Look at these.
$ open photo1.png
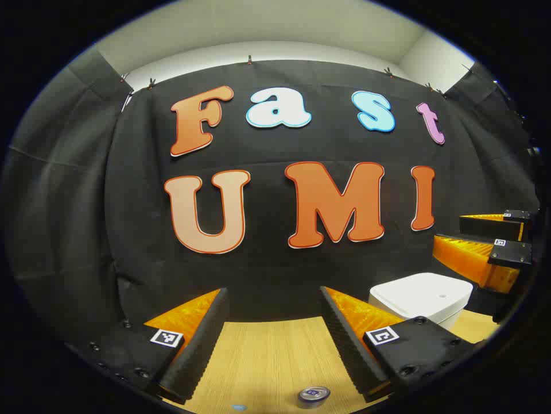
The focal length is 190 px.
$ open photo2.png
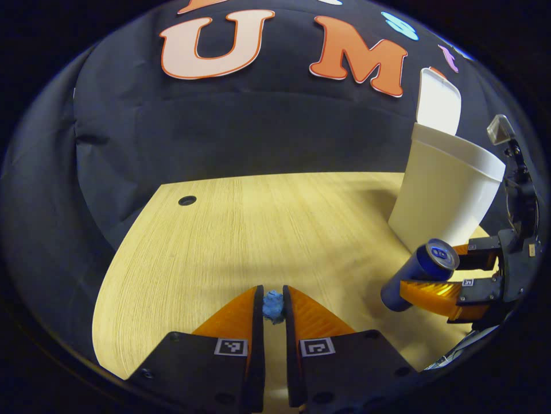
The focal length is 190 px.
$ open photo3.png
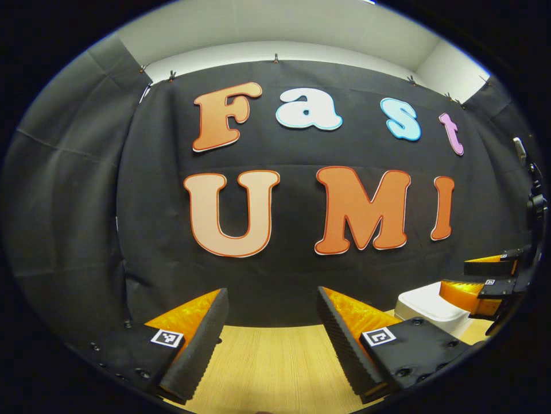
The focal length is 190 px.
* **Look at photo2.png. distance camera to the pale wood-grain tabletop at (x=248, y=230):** 15.0 in
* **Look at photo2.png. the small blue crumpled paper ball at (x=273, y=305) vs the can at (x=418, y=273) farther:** The can
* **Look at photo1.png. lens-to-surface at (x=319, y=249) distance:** 22.8 in
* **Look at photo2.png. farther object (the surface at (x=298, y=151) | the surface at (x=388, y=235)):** The surface at (x=298, y=151)
